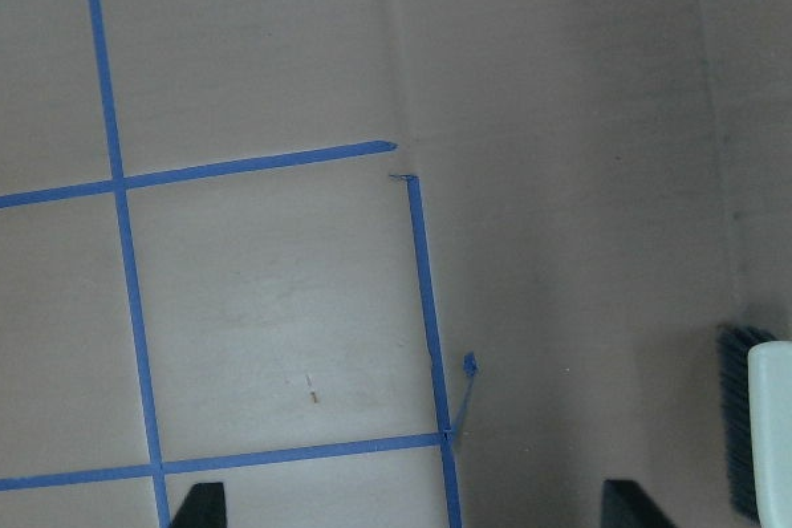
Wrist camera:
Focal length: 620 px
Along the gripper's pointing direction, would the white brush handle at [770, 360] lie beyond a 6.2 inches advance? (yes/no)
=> Yes
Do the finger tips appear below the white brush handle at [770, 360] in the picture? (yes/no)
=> Yes
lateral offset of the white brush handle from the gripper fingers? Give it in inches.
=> Right by 10.2 inches
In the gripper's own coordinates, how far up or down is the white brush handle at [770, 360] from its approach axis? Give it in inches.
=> Down by 1.2 inches
